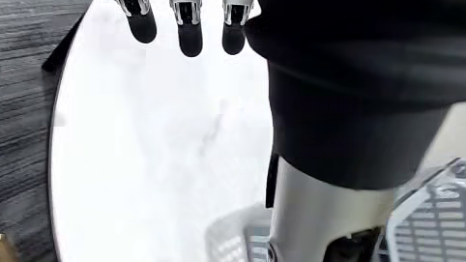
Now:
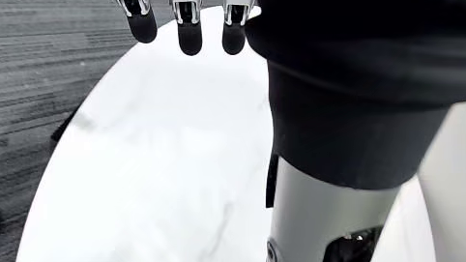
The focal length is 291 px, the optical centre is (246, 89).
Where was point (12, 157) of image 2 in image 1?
[5, 83]
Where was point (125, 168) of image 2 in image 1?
[146, 56]
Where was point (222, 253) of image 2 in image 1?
[228, 138]
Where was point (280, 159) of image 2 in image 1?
on the gripper
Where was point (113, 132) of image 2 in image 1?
hidden
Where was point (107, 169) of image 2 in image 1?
[132, 54]
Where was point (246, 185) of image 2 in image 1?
[245, 88]
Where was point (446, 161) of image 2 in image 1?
hidden
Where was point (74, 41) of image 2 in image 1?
out of view
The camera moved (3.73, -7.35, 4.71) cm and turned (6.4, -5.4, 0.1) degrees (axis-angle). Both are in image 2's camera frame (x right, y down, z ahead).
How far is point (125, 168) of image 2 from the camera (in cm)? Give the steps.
In image 1: (146, 56)
Lens distortion: small
With the camera's turn undone = (146, 56) rotated by (-6.4, 5.4, -0.1) degrees = (176, 89)
Shift in y = 89 − 168 = -79 px
Pixels from centre = 89 − 89 = 0 px
Depth = (focal length × move down − pixels from centre × move ahead) / shift = (291 × (-7.35) − 0 × 4.71) / (-79) = (-2138.85 − 0) / (-79) = -2138.85 / (-79) = 27.1 cm
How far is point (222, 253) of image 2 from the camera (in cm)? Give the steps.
In image 1: (228, 138)
Lens distortion: small
With the camera's turn undone = (228, 138) rotated by (-6.4, 5.4, -0.1) degrees = (255, 172)
Shift in y = 172 − 253 = -81 px
Pixels from centre = 172 − 89 = 83 px
Depth = (focal length × move down − pixels from centre × move ahead) / shift = (291 × (-7.35) − 83 × 4.71) / (-81) = (-2138.85 − 390.93) / (-81) = -2529.78 / (-81) = 31.2 cm
